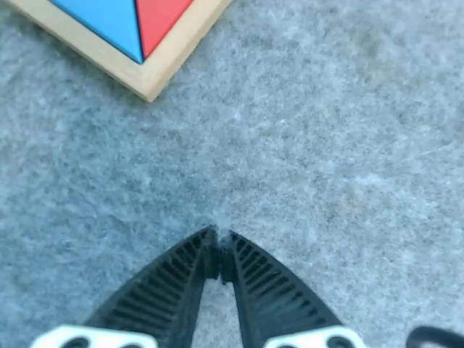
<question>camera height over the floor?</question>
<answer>It's 137 mm up.</answer>
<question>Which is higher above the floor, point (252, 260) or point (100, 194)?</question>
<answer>It's point (252, 260).</answer>
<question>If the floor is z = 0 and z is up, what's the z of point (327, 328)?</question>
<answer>Its height is 56 mm.</answer>
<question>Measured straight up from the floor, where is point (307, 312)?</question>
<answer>It's 49 mm up.</answer>
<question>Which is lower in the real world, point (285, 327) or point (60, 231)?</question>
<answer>It's point (60, 231).</answer>
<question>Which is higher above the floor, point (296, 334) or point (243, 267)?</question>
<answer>It's point (296, 334).</answer>
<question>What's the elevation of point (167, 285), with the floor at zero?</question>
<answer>It's 40 mm up.</answer>
